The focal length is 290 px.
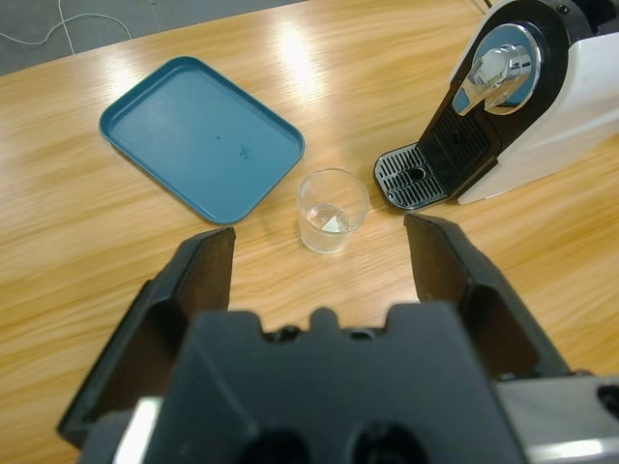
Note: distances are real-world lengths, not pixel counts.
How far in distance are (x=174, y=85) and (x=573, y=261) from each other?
1.925ft

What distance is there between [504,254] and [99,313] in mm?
484

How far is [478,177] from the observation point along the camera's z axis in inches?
12.41

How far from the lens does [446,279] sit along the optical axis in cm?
8.8

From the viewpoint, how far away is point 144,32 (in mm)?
1374

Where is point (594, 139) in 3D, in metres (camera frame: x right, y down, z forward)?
(0.311, -0.124, 0.313)

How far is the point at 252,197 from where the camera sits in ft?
1.188

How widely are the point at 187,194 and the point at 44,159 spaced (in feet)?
0.624

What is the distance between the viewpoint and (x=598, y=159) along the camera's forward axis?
0.419m

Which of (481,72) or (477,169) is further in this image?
(477,169)

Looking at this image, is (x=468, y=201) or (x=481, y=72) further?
(x=468, y=201)

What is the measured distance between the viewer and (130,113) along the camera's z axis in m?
0.384

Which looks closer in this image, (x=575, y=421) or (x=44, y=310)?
(x=575, y=421)

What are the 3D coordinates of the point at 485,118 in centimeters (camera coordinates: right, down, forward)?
(15.7, -12.3, 26.5)

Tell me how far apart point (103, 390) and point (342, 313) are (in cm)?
28.7

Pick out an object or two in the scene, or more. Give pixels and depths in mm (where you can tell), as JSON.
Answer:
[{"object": "blue tray", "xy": [201, 134], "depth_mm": 383}, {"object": "clear glass", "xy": [333, 211]}]

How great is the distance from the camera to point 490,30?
22.8 cm

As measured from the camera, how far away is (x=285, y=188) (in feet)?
1.215
